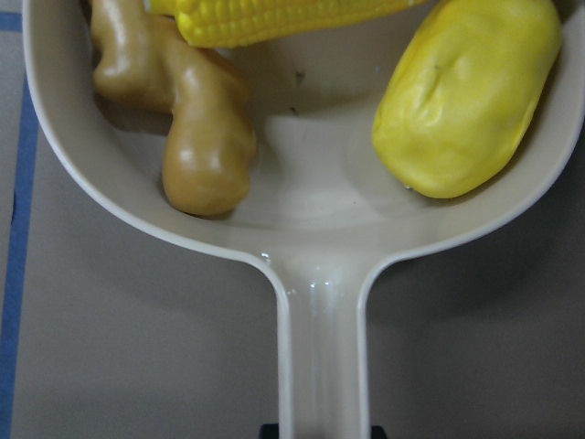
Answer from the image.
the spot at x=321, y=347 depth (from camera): 147 mm.
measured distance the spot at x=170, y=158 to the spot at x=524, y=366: 196 mm.
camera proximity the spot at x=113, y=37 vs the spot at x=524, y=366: The spot at x=113, y=37.
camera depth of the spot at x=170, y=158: 181 mm.
